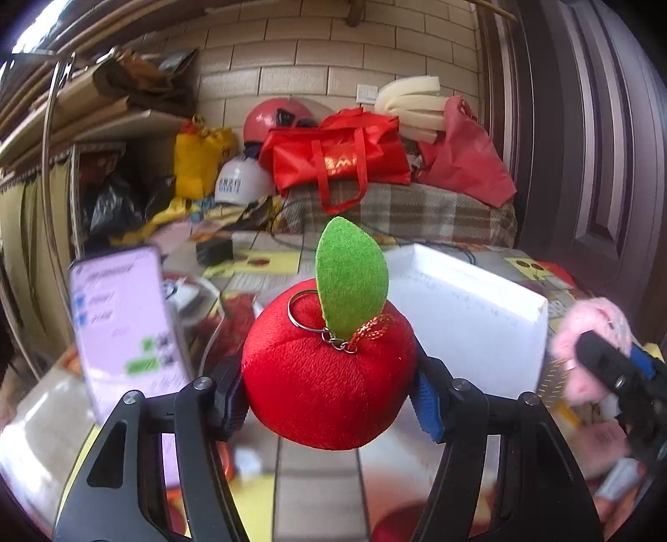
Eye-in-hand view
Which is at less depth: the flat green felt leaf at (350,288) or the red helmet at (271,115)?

The flat green felt leaf

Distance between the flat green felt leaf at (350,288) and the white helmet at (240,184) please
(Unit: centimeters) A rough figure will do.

74 centimeters

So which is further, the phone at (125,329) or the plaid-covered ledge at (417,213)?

The plaid-covered ledge

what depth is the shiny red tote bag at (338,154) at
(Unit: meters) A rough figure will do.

0.61 meters

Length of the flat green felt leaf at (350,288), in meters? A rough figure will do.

0.04 meters

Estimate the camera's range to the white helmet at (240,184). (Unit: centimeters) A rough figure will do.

71 centimeters

